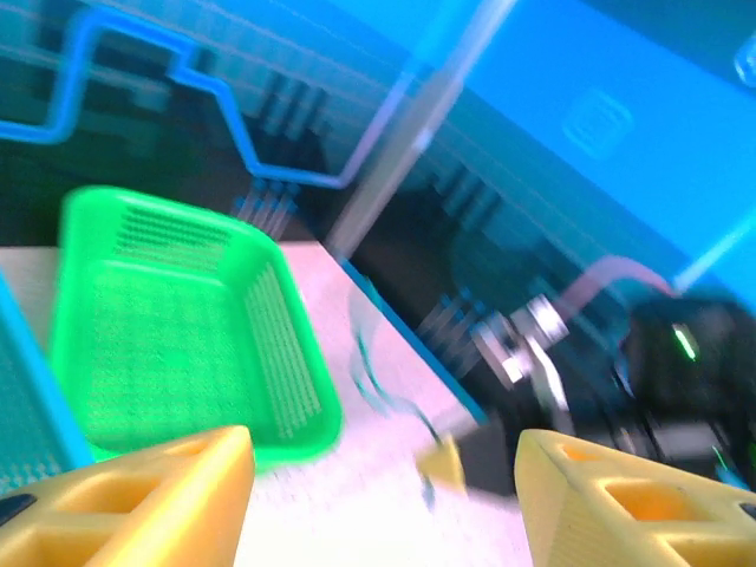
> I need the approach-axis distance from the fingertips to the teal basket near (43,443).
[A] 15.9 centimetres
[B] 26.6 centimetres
[A]
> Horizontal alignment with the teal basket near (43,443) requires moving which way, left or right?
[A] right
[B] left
[B]
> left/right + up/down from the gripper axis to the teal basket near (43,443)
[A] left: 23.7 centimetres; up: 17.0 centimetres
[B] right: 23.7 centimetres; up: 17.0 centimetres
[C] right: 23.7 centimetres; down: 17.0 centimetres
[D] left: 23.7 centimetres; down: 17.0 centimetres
[D]
